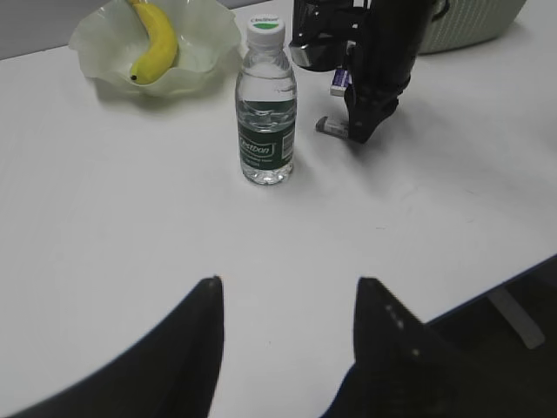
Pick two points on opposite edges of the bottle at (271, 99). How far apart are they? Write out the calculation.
Physical size ≈ 5.4 cm
Edges: (236, 99), (296, 99)
Apparent size = 296 - 236 = 60 px
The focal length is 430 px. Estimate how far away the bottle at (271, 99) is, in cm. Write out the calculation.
Distance = focal length · physical size / apparent size = 430 · 5.4 / 60 = 38.7 cm
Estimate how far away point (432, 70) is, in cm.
59.5
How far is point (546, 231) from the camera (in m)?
0.425
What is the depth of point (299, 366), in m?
0.340
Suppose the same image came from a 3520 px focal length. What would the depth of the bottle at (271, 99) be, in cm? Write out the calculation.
Distance = focal length · physical size / apparent size = 3520 · 5.4 / 60 = 316.8 cm
